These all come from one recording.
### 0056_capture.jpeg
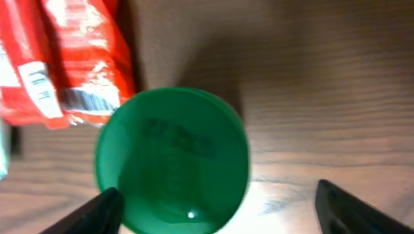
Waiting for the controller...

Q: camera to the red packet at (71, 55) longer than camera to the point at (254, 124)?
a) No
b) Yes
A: a
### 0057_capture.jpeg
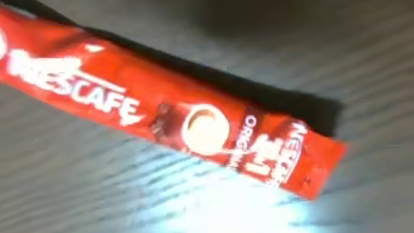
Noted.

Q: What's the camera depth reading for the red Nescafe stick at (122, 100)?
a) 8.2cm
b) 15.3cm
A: b
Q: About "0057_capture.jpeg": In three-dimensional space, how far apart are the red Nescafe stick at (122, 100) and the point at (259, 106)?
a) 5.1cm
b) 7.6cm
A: a
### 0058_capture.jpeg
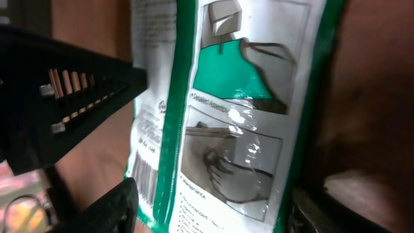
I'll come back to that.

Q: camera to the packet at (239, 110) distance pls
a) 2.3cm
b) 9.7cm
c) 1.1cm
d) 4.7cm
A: b
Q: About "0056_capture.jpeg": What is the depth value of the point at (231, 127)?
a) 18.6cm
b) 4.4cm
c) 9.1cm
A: c
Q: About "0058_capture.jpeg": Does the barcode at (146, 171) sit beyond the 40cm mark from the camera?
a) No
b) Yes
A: a
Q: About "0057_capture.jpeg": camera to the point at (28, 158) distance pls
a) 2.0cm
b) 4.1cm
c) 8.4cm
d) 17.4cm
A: d
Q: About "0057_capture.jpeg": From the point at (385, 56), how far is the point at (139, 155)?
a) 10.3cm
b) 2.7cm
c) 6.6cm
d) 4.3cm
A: a
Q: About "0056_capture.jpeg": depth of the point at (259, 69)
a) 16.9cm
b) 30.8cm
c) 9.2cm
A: a
